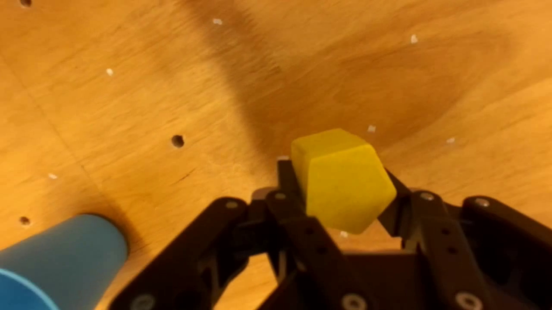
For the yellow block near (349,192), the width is 1.4 inches.
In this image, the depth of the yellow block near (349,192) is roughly 5.1 inches.
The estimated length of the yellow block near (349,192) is 2.0 inches.
